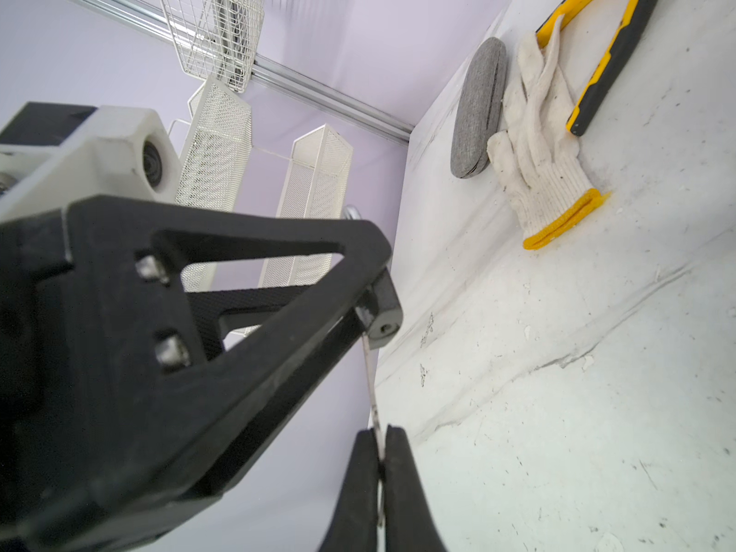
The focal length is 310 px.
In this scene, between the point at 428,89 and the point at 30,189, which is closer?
the point at 30,189

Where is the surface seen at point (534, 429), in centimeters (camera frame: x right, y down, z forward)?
(12.5, 10.7, 23.0)

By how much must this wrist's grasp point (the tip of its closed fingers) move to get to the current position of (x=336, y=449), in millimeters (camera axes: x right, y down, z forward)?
(-57, 245, 476)

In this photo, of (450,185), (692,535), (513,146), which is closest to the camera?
(692,535)

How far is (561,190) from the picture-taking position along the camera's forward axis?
239mm

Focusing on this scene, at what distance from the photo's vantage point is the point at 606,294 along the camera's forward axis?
20.0 centimetres

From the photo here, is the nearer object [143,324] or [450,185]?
[143,324]

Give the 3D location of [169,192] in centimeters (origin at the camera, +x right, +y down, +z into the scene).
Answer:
(-8.9, -3.6, 14.2)

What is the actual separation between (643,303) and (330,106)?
0.648m

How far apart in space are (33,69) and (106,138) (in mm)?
643

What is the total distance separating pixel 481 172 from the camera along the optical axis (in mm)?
375

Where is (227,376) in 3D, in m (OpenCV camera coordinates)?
(-0.028, 0.019, 0.065)

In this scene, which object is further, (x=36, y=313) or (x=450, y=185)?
(x=450, y=185)

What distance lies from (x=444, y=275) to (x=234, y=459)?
342 millimetres

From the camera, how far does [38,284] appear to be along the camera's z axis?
0.217ft

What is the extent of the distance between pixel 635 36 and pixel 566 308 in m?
0.187

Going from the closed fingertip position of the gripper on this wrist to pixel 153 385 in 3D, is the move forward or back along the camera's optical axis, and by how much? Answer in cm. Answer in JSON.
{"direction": "back", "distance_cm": 3.7}

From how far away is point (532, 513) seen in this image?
21.9 cm

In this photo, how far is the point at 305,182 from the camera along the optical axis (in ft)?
1.930

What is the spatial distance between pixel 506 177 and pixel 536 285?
0.110 meters

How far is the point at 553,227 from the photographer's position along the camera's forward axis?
0.789 ft

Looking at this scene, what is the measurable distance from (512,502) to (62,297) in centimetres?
28.8

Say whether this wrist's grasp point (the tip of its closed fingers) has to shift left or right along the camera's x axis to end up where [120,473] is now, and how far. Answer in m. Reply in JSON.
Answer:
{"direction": "left", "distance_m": 0.041}

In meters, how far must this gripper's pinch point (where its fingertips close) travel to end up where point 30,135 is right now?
0.153

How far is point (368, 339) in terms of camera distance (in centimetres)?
11.1

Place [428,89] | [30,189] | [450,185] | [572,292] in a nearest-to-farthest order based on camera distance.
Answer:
[30,189], [572,292], [450,185], [428,89]

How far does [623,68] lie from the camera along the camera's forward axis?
22.0 cm
